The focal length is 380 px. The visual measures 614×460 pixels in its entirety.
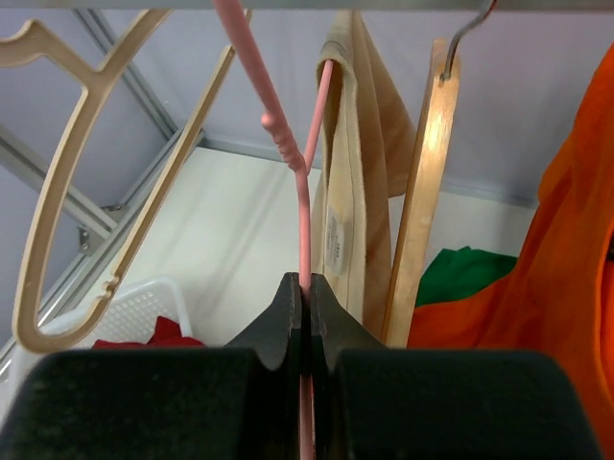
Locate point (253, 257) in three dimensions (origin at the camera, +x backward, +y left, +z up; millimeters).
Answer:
(-670, 102, -41)

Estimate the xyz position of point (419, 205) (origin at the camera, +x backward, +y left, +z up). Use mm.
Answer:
(-169, -49, 13)

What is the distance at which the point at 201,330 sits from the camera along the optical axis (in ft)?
2.023

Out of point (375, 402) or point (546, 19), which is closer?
point (375, 402)

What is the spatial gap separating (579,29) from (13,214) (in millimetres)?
812

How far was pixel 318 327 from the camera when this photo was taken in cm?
9.1

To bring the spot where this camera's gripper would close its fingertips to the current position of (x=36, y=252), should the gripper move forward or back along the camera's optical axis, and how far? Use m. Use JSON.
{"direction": "forward", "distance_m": 0.124}

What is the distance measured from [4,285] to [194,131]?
495mm

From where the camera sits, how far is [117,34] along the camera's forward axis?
2.250 ft

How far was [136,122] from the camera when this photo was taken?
0.810 metres

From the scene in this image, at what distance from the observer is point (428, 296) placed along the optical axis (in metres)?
0.557

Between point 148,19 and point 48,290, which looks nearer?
point 148,19

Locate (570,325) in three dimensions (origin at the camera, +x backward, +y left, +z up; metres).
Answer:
(-0.229, -0.160, -0.056)

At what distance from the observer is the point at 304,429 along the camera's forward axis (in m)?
0.092

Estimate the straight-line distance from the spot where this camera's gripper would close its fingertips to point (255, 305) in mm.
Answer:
489

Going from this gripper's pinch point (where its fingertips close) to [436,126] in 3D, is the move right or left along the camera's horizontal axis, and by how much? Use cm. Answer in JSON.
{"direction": "right", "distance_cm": 5.5}

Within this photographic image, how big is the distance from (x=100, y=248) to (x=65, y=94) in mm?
283

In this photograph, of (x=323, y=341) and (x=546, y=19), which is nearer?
(x=323, y=341)

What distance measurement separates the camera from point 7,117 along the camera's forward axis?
0.586m

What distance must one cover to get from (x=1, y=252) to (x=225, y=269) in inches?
14.05

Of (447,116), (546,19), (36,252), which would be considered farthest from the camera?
(546,19)

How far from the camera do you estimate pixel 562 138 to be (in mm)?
513

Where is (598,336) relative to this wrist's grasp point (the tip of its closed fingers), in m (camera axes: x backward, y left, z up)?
(-0.041, -0.149, -0.033)

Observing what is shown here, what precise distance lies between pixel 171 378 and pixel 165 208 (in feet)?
2.636

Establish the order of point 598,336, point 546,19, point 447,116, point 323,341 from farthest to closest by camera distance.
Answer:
point 546,19, point 598,336, point 447,116, point 323,341

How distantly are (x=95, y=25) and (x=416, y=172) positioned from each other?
2.438 ft

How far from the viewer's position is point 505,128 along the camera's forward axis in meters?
0.538
